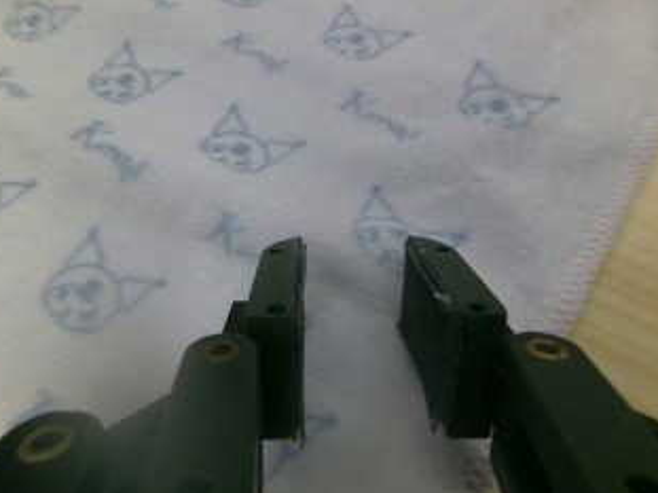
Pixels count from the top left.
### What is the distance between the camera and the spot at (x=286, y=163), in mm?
That's 139 millimeters.

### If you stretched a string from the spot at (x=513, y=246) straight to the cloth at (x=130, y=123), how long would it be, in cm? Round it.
Straight line: 13 centimeters.

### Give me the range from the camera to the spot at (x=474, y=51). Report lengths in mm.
I'd say 162 millimeters.

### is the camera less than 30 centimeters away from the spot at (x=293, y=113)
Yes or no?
yes

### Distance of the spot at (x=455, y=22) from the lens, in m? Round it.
Looks like 0.17 meters.

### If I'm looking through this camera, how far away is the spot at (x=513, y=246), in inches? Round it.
Its depth is about 5 inches.

